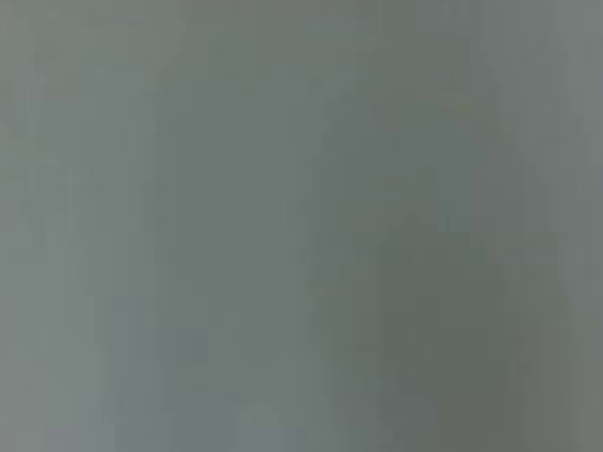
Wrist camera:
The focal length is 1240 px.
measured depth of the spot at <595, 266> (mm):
376
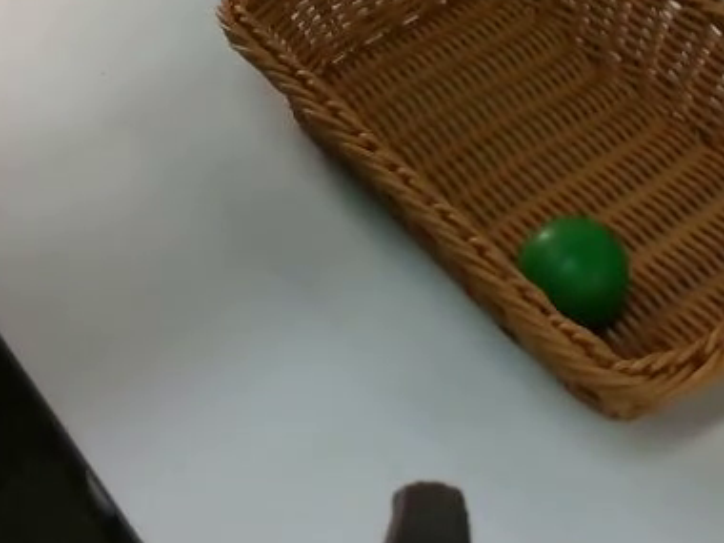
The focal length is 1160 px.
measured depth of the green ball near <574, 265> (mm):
428
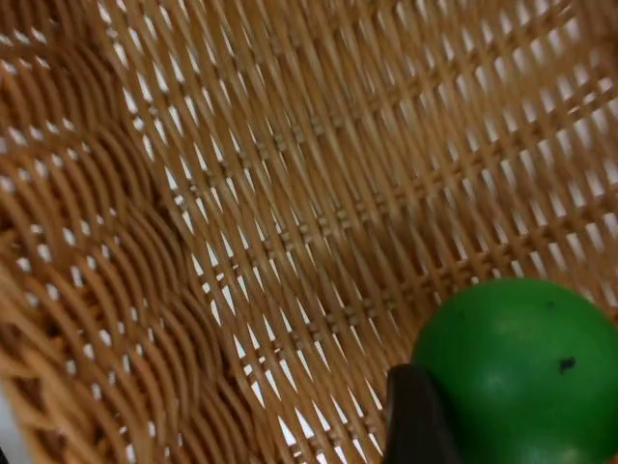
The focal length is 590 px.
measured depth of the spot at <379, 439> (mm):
176
